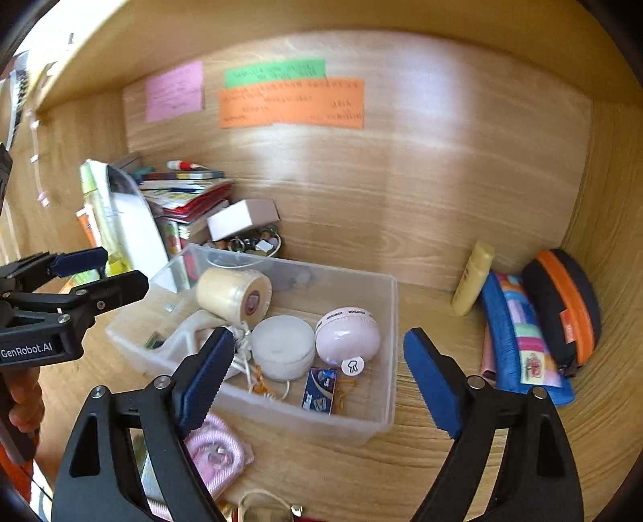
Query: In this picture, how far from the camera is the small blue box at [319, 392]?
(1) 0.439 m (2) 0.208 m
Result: (2)
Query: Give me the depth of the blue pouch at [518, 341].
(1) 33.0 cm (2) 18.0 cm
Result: (2)
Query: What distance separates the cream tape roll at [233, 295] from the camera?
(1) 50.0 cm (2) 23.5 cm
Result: (2)
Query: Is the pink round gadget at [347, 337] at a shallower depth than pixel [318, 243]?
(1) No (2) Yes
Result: (2)
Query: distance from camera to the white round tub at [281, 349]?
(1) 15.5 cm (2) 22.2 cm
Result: (2)
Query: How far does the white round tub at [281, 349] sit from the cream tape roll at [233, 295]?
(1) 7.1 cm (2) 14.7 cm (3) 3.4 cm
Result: (1)
